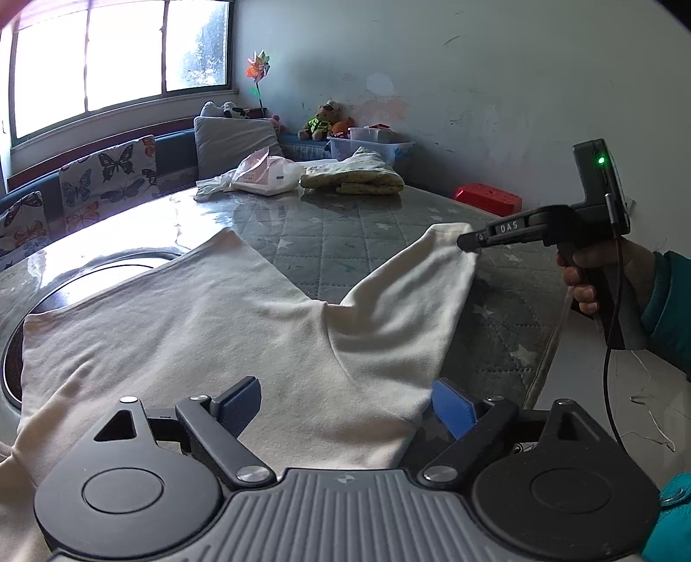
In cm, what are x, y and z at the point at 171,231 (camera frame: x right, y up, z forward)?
(-26.2, 10.6, 42.0)

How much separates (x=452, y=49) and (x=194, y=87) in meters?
2.18

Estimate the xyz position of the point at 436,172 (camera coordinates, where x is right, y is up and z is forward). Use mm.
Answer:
(492, 724, 1640)

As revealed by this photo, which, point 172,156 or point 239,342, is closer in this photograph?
point 239,342

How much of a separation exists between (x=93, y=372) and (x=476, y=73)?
1.80 meters

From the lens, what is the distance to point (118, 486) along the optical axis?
0.05m

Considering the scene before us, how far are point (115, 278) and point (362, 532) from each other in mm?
402

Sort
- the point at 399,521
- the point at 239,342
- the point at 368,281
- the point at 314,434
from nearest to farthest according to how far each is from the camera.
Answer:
1. the point at 399,521
2. the point at 314,434
3. the point at 239,342
4. the point at 368,281

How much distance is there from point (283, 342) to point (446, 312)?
0.14 meters

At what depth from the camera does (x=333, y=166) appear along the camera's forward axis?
0.64m

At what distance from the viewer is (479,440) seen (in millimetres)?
73

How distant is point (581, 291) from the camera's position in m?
0.23

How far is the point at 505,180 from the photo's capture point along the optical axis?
1.40 metres

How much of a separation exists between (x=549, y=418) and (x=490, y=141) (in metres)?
1.68

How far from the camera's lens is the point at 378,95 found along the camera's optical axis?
5.341 ft

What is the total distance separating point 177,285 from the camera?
0.30 metres

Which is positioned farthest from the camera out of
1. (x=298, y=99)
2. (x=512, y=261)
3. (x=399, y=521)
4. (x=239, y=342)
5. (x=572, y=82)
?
(x=298, y=99)

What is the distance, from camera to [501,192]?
1.39 meters

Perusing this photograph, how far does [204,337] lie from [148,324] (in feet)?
0.22

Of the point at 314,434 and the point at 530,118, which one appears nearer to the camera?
the point at 314,434

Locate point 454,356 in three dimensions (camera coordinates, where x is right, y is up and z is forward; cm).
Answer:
(8.2, -4.1, 23.8)

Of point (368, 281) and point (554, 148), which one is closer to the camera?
point (368, 281)

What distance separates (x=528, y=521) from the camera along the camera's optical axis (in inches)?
1.64
